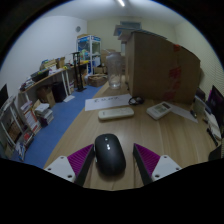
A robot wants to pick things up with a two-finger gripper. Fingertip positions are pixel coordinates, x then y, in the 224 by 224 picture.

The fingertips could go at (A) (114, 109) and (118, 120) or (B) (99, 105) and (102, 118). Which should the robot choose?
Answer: A

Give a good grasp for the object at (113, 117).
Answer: [[107, 108], [111, 124]]

